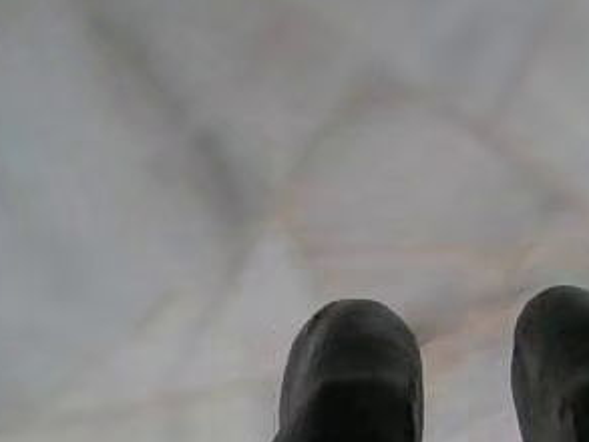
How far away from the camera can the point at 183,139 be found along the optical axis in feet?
2.479

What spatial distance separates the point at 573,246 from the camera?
613mm

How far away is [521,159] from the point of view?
63.1 centimetres

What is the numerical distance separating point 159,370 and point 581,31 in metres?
0.465

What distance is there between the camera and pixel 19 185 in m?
0.855

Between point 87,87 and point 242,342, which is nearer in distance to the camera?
point 242,342

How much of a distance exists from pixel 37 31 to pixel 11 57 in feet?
0.128

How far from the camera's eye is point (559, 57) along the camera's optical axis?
0.626 m

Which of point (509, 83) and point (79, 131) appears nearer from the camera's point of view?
point (509, 83)

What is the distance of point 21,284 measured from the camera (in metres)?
0.837

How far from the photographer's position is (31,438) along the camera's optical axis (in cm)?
81.5

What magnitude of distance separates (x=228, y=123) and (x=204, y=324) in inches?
7.00

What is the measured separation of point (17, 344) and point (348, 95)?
417mm

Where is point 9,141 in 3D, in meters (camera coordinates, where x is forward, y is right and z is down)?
(0.868, -0.282, -0.077)

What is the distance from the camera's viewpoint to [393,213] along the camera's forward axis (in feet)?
2.174

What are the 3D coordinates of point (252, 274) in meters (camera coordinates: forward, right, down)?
(0.706, -0.034, 0.046)

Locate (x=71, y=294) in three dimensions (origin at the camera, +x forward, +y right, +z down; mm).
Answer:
(806, -210, 72)

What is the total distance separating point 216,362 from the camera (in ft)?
2.355

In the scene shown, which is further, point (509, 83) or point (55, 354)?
point (55, 354)

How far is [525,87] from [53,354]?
0.509 m

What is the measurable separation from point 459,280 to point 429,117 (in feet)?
0.442
